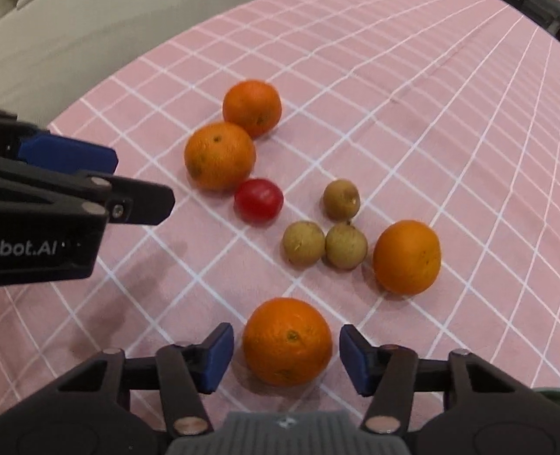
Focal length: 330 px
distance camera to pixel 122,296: 19 centimetres
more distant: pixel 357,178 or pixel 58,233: pixel 357,178
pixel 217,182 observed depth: 20 centimetres
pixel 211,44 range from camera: 31 centimetres
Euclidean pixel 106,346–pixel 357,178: 21 centimetres
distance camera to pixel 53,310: 18 centimetres
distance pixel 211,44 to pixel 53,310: 30 centimetres
